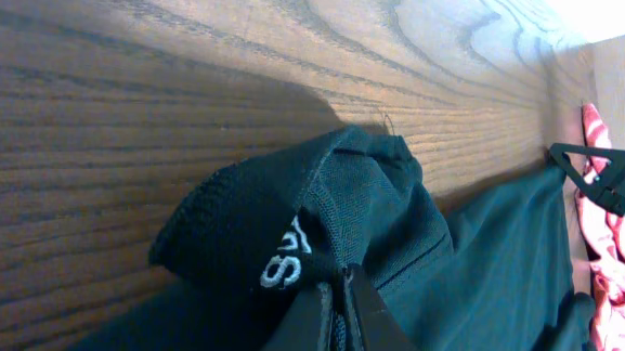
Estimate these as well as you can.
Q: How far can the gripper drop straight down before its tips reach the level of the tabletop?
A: roughly 4.9cm
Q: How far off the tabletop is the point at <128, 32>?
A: roughly 0.0cm
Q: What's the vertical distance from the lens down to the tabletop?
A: roughly 11.9cm
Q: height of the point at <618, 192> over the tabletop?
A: roughly 7.3cm
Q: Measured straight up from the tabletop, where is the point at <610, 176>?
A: roughly 6.6cm
